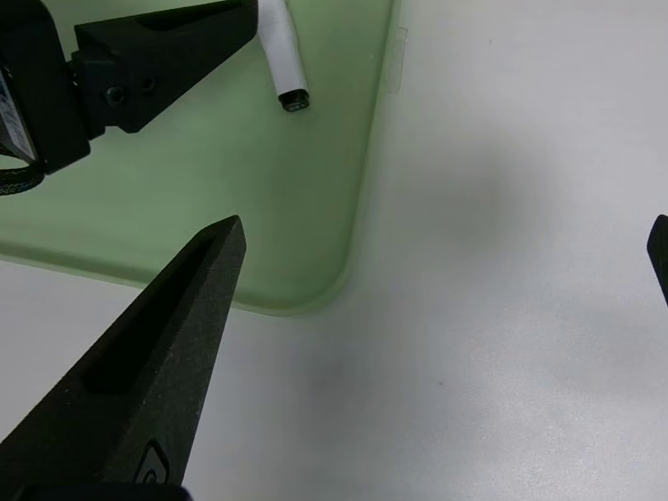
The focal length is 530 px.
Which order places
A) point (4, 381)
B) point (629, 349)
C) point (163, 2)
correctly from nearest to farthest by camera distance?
point (629, 349) → point (163, 2) → point (4, 381)

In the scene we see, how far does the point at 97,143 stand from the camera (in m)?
0.28

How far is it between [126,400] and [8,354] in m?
0.26

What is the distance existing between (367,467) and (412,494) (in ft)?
0.08

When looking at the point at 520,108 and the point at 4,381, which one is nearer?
the point at 520,108

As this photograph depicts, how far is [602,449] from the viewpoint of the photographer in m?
0.22

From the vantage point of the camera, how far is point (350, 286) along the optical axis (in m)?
0.25

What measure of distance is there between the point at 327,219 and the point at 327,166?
0.98 inches

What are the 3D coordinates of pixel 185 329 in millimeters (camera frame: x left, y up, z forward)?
(24, -13, 89)

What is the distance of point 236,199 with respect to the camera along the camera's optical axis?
26.0cm

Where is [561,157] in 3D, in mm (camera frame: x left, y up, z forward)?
(-102, 42, 227)

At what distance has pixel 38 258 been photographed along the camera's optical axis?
285mm

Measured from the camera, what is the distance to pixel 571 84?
226mm

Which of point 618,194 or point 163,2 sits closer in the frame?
point 618,194

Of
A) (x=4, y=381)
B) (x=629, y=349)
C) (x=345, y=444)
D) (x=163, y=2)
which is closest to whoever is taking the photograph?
(x=629, y=349)

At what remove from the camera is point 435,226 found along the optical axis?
0.24 meters

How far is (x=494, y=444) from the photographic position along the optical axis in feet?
0.76

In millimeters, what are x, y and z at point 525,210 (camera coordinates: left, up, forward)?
(-86, 18, 230)

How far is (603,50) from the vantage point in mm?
223

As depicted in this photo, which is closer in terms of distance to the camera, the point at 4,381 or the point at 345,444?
the point at 345,444

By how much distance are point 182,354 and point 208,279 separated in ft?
0.06

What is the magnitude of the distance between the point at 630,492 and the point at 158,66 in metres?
0.25

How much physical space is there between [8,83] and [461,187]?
0.17m
